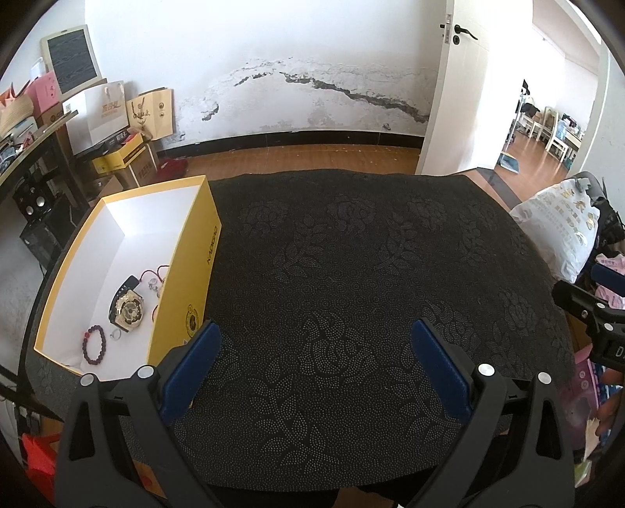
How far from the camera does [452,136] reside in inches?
43.49

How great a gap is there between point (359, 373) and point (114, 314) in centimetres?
36.4

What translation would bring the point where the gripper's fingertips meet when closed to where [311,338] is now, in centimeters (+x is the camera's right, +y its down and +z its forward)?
(-0.2, 7.1, 15.5)

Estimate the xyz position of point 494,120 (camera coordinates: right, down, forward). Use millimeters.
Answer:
(1291, -946, 1142)

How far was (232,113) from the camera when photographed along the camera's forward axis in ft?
4.382

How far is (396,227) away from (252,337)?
0.992 feet

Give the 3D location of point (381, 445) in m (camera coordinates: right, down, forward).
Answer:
(0.076, 0.214, 0.196)

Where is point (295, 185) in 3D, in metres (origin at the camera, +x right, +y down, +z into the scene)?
(-0.036, -0.142, 0.488)

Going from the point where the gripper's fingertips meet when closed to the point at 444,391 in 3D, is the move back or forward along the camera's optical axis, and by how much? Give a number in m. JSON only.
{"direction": "back", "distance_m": 0.059}

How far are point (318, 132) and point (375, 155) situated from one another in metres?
0.421

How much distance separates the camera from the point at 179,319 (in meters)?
0.224

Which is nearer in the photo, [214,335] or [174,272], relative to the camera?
[214,335]

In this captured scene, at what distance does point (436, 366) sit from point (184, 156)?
1917mm

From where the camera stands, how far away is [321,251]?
1.229 feet

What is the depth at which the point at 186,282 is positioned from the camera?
25.3 cm

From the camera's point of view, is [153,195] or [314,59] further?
[314,59]

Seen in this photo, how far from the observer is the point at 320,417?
0.221 meters

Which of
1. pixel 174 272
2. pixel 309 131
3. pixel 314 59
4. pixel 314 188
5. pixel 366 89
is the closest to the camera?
pixel 174 272

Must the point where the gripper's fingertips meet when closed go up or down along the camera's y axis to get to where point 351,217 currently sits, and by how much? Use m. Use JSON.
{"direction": "up", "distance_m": 0.099}

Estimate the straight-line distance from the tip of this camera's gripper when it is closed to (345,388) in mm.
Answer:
171

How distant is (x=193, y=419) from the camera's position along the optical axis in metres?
0.207

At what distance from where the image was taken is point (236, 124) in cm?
140.0

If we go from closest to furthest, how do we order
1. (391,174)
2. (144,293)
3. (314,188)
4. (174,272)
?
(174,272) → (144,293) → (314,188) → (391,174)

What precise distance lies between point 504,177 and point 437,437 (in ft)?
7.180

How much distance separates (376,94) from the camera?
1.313 meters

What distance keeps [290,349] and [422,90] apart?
1.786m
